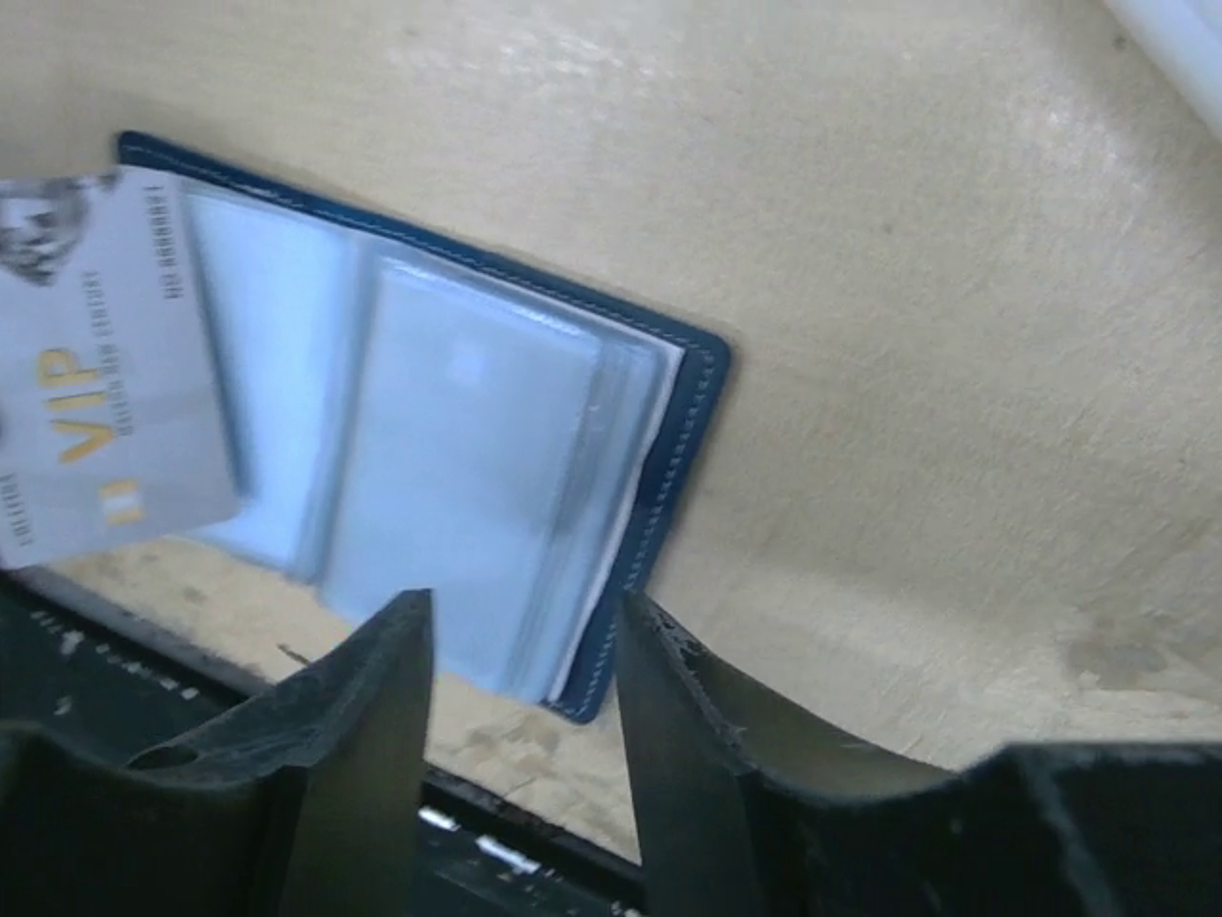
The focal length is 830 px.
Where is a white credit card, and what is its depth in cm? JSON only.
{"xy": [44, 258], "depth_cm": 17.3}
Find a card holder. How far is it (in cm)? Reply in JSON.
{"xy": [470, 405], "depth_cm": 18.3}
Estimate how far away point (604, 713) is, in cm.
21.1
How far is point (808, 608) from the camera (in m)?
0.180
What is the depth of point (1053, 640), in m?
0.162
